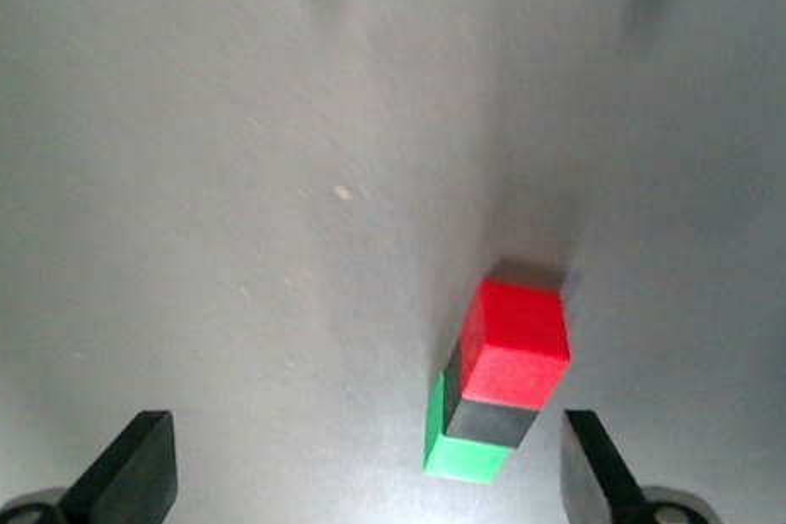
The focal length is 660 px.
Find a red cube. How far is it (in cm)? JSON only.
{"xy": [517, 357], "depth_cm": 24.9}
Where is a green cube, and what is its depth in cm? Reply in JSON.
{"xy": [459, 459], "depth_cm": 30.0}
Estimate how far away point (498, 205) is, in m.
0.252
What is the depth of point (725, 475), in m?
0.365
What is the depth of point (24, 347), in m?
0.336
